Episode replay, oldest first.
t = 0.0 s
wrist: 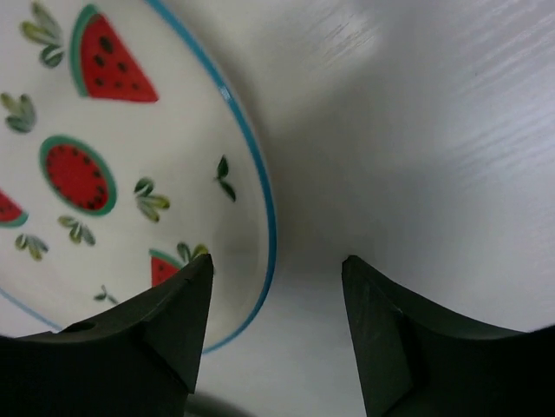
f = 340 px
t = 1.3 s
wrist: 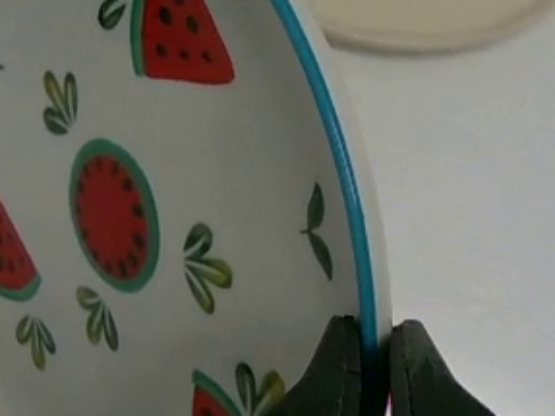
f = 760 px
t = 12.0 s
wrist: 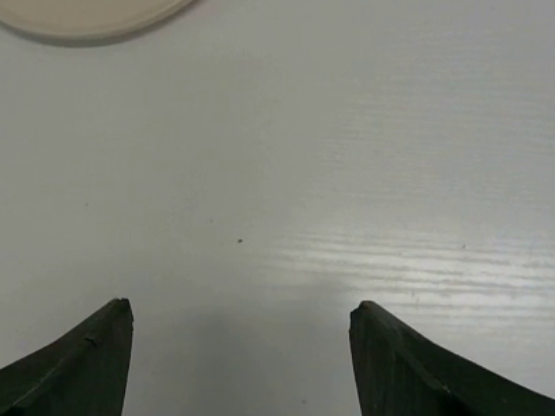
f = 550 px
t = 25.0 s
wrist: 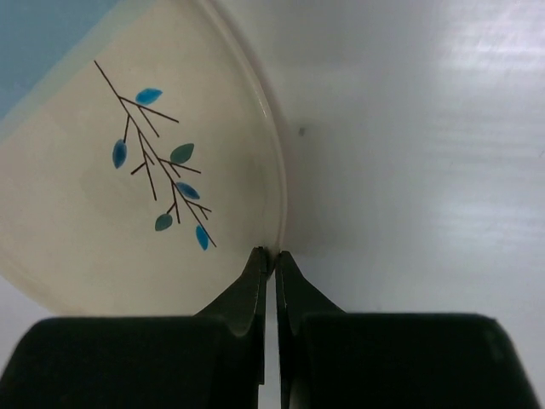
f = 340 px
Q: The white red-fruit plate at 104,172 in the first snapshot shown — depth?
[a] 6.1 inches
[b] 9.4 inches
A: [a]
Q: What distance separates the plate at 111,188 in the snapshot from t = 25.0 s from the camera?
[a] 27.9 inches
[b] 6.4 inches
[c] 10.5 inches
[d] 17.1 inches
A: [b]
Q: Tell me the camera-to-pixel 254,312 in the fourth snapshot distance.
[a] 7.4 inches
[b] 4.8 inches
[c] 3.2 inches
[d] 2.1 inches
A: [c]
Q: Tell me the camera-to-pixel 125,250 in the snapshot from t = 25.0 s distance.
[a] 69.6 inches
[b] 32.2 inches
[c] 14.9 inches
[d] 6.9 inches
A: [d]
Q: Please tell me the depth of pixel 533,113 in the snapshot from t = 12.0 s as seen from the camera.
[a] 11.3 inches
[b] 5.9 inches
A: [a]
